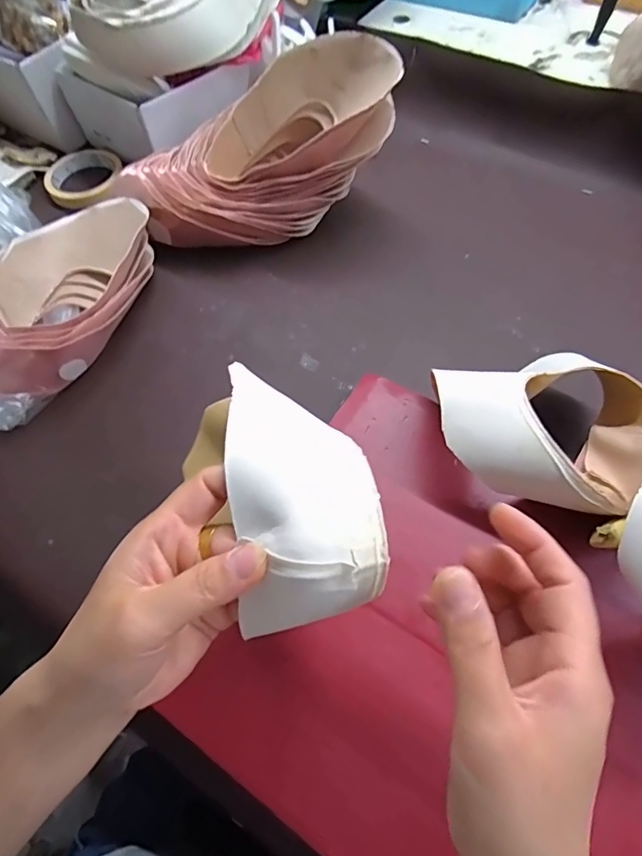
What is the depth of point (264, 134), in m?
0.43
